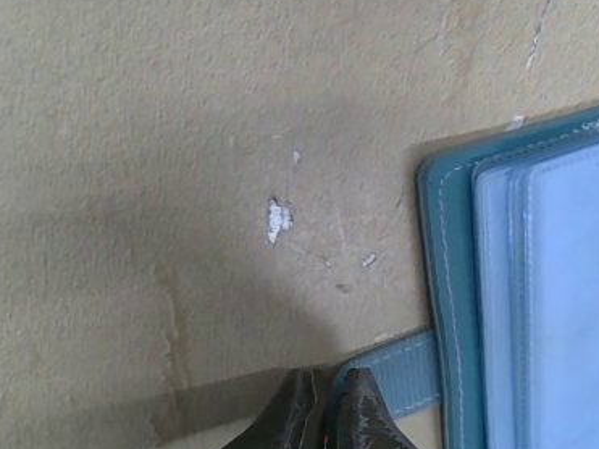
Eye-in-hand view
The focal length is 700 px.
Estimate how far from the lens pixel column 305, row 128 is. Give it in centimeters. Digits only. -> 13.3
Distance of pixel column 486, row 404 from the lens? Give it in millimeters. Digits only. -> 162
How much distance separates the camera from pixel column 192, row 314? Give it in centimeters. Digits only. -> 13.7
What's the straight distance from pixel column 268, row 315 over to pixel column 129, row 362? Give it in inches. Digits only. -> 1.1
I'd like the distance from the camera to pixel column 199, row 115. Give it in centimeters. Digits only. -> 12.5
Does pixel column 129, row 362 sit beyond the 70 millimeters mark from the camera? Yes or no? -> Yes
